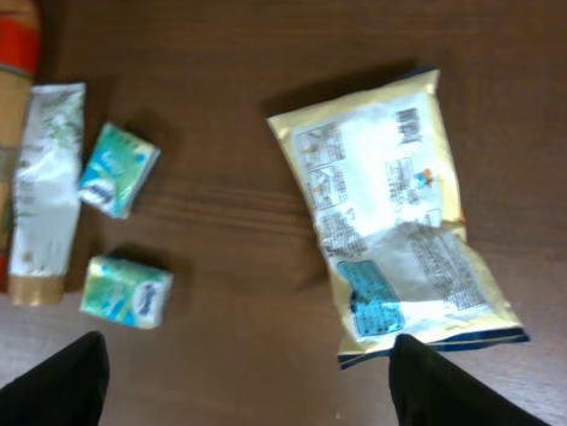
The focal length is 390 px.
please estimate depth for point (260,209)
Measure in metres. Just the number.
0.358
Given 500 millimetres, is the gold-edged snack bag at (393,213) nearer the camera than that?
Yes.
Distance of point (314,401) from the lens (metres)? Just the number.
0.356
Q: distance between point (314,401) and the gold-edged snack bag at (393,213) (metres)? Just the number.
0.185
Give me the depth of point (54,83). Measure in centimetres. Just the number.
37.7
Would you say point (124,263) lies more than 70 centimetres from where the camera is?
No.
